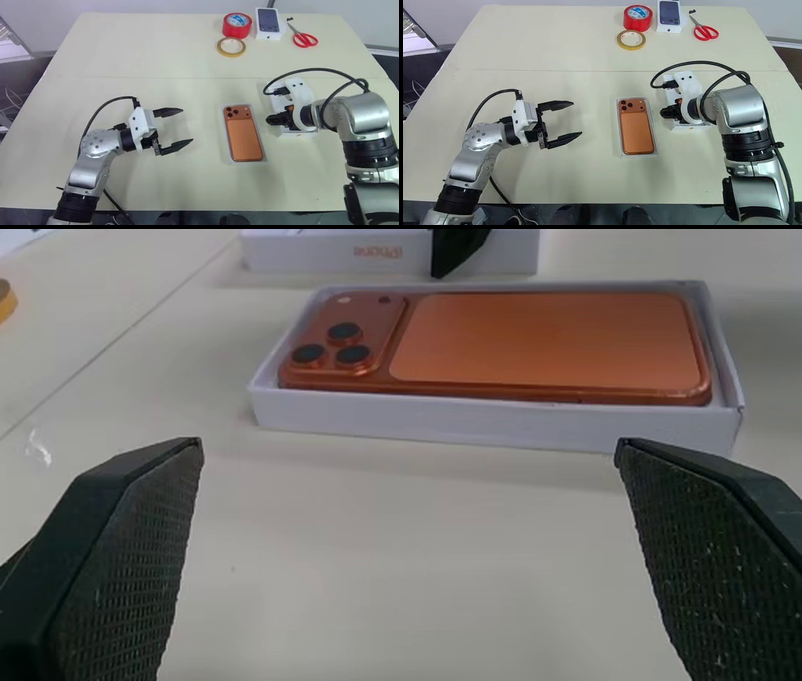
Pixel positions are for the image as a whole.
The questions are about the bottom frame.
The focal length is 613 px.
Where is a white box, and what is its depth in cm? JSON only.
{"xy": [492, 421], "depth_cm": 21.3}
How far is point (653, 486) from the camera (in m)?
0.090
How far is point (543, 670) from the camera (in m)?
0.141
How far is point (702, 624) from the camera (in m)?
0.078
